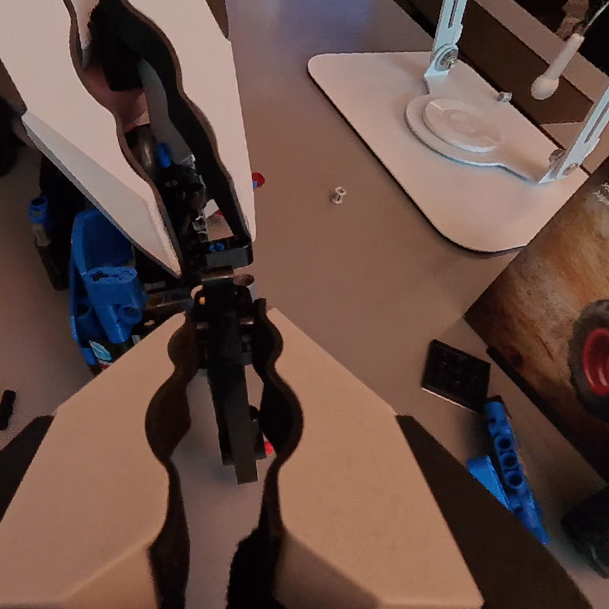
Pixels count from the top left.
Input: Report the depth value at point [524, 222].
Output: approximately 14.7 in
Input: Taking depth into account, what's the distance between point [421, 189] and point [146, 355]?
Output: approximately 11.5 in
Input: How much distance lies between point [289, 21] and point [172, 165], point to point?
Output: approximately 13.4 in
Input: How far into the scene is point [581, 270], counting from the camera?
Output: approximately 9.6 in
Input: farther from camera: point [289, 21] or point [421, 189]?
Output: point [289, 21]
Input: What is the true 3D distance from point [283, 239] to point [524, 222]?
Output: approximately 6.9 in
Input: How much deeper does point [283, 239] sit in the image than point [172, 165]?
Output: approximately 4.0 in
